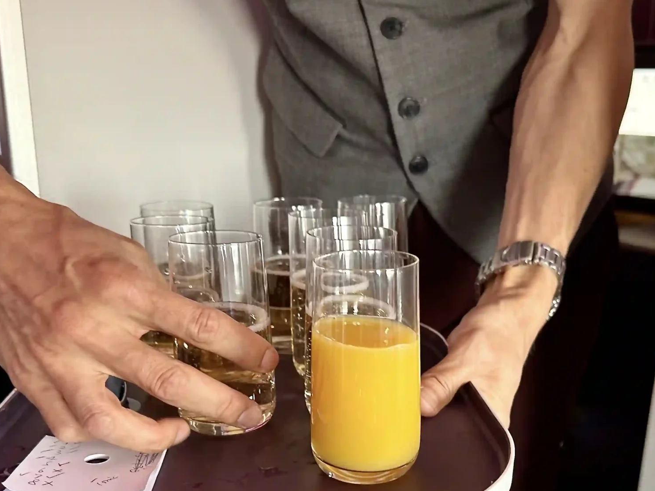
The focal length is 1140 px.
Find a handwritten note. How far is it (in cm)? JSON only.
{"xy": [81, 475], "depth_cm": 62.6}
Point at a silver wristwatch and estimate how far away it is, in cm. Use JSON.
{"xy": [525, 258], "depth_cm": 77.1}
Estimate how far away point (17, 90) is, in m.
0.818
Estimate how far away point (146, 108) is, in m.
0.899
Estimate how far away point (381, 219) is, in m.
0.782
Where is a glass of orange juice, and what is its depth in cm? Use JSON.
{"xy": [366, 365], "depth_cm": 61.1}
